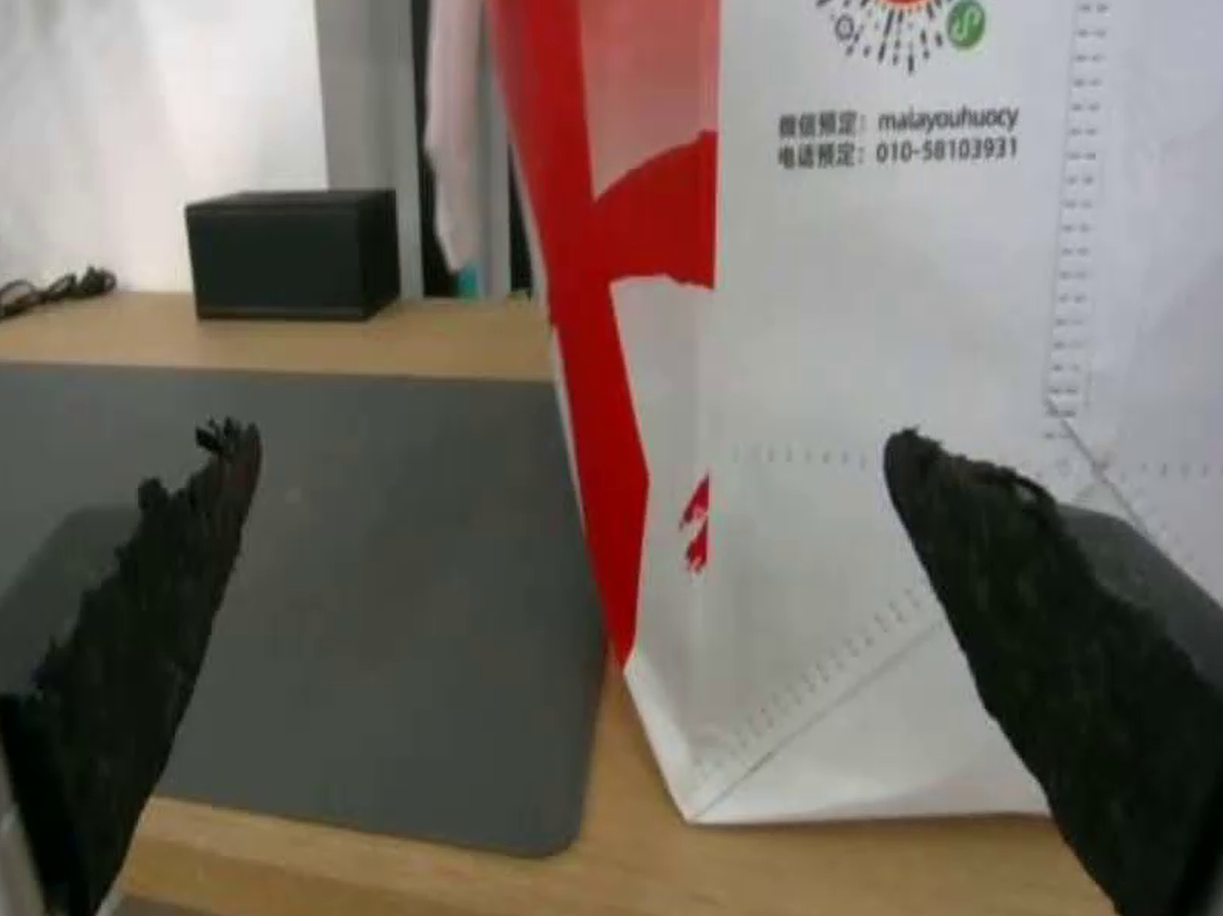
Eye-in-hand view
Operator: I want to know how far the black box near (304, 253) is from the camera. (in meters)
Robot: Roughly 0.781 m.
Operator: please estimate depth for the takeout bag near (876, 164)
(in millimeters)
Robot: The depth is 206 mm.
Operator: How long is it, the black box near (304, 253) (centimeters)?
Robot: Roughly 22.3 cm at its longest.
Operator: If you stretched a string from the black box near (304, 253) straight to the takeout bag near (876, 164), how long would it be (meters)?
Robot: Around 0.664 m, point to point.
